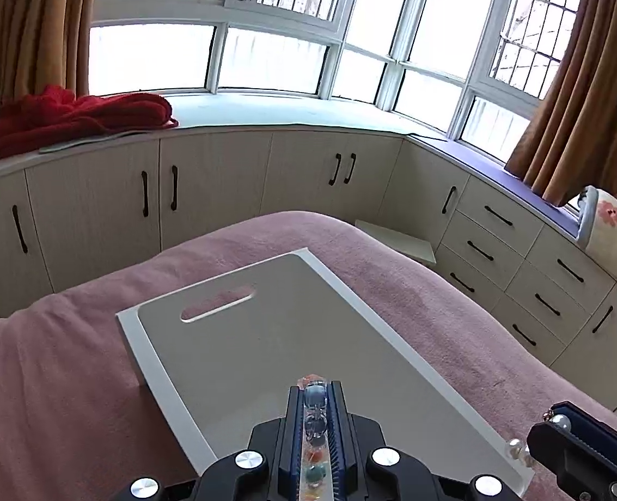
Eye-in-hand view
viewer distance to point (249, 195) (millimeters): 1055
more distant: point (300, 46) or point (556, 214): point (300, 46)
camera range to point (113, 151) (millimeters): 687
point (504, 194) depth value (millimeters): 1115
